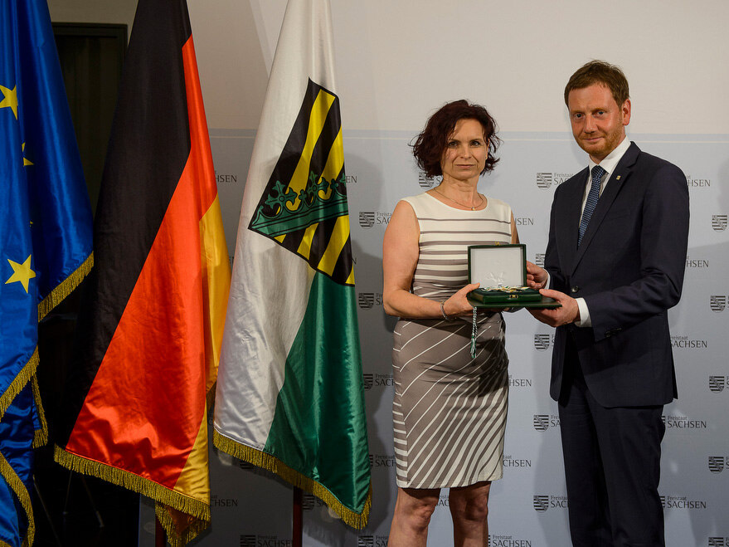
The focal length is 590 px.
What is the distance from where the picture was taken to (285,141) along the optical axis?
2.18 meters

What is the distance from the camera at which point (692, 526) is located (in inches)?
114

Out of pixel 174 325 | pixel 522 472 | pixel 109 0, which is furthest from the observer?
pixel 109 0

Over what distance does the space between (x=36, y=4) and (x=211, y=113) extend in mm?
849

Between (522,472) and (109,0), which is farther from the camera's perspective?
(109,0)

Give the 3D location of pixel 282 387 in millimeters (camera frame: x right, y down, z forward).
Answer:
(-299, 414, 2150)

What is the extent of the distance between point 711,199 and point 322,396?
215cm

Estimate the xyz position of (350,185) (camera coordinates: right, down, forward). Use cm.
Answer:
(-7, -43, 288)

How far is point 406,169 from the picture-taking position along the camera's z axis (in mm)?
2887

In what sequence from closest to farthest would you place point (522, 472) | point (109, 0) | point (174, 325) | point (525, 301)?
1. point (525, 301)
2. point (174, 325)
3. point (522, 472)
4. point (109, 0)

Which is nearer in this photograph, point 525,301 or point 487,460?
point 525,301

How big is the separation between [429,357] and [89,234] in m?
1.31

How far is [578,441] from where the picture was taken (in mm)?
2008

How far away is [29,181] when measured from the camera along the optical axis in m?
2.16

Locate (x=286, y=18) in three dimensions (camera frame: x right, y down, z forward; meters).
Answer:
(-0.29, -0.96, 2.22)

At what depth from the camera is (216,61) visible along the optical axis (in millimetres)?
2806

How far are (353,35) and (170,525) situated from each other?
7.41 feet

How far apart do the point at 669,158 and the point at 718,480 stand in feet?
5.26

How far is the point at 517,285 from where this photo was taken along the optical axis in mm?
1946

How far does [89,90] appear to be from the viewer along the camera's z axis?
3.53 metres

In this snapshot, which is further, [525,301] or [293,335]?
[293,335]

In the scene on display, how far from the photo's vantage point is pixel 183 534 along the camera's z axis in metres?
2.17

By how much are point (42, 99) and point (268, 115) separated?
801 millimetres
